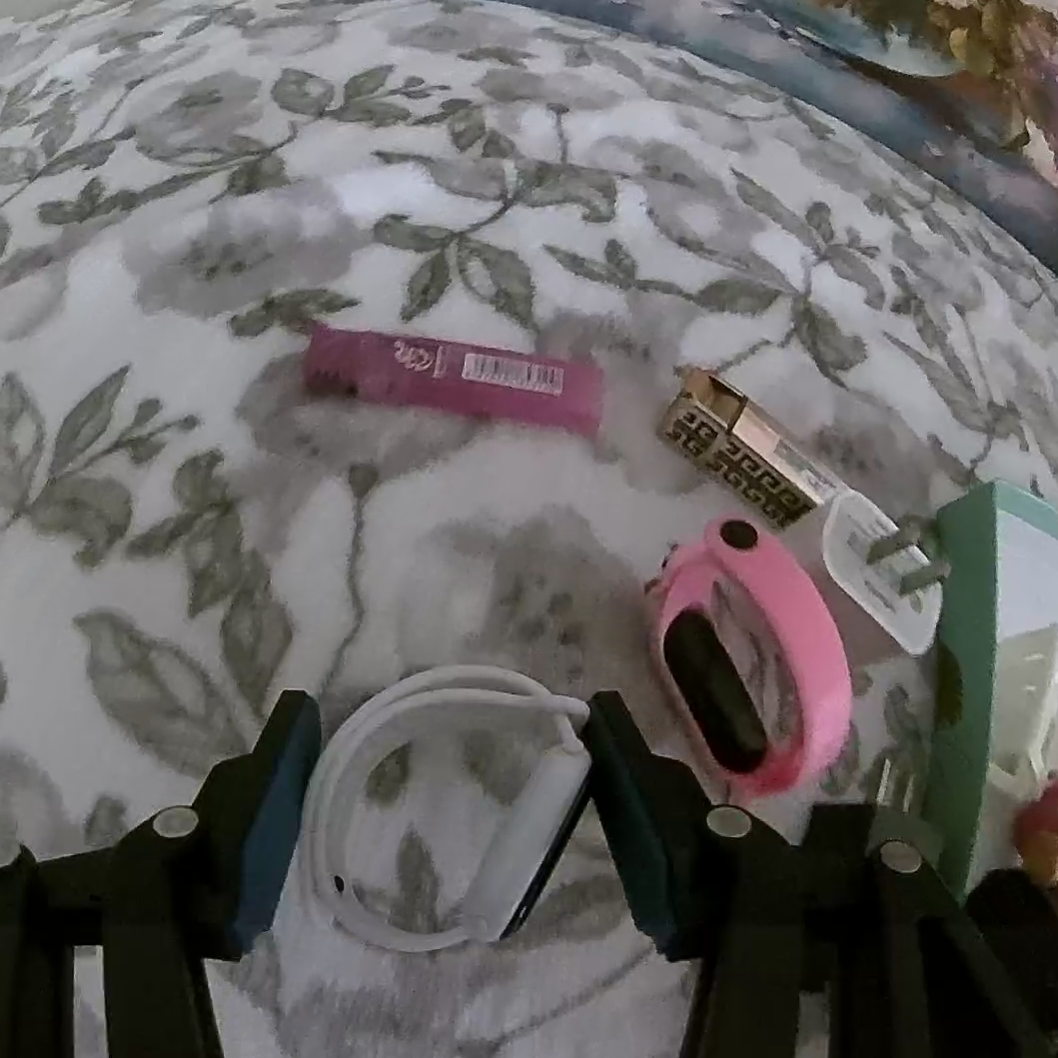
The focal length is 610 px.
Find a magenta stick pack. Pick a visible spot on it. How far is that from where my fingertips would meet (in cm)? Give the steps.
Where the fingertips would meet: at (444, 708), depth ≈ 13.1 cm
Magenta stick pack: at (356, 365), depth ≈ 15.5 cm
Ahead = object depth − fingertip depth = 15.5 − 13.1 = 2.4 cm
Right of the fingertips ≈ -2.3 cm
Down from the fingertips ≈ -8.3 cm
Distance = √(ahead² + right² + down²) = √(2.4² + (-2.3)² + (-8.3)²) = 8.9 cm
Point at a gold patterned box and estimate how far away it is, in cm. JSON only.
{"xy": [722, 433], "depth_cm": 15.0}
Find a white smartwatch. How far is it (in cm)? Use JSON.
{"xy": [528, 842], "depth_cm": 9.6}
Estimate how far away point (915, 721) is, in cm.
14.7
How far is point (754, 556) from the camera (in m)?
0.111
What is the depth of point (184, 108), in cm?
20.4
